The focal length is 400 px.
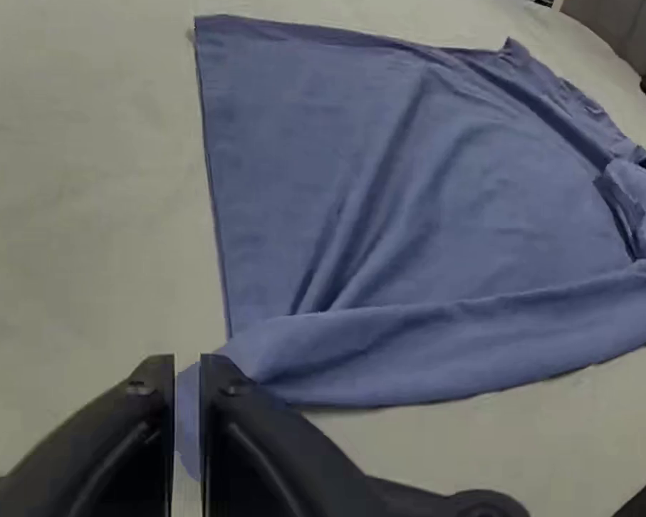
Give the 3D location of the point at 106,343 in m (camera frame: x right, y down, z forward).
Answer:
(-0.104, 0.047, 0.181)

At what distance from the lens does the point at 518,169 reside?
0.37 meters

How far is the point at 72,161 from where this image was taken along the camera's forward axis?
0.785ft

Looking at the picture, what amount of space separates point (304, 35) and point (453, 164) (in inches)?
9.01

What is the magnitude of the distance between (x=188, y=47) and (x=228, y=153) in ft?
0.60

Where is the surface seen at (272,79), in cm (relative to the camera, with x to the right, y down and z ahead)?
(-4.1, -16.5, 35.1)

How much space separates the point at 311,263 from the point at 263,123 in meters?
0.13

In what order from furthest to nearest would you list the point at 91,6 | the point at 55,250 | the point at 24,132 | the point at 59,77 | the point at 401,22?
1. the point at 401,22
2. the point at 91,6
3. the point at 59,77
4. the point at 24,132
5. the point at 55,250

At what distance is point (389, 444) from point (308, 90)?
294mm

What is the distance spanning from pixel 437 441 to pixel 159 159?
252 millimetres

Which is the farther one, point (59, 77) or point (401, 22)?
point (401, 22)

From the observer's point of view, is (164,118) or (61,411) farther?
(164,118)

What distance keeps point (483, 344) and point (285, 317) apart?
127 mm

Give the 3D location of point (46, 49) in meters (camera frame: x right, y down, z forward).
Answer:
(-0.283, -0.220, 0.315)

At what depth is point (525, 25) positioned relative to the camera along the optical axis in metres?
0.80

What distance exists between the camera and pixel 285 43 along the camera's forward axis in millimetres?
397

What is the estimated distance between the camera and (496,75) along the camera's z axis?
0.48m

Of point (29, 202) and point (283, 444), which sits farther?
point (29, 202)

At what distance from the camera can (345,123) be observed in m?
0.33

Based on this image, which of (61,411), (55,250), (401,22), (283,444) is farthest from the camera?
(401,22)

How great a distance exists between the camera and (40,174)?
0.738ft

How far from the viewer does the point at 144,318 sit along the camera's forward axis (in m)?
0.20

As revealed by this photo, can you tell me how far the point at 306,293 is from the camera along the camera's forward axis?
0.762 ft
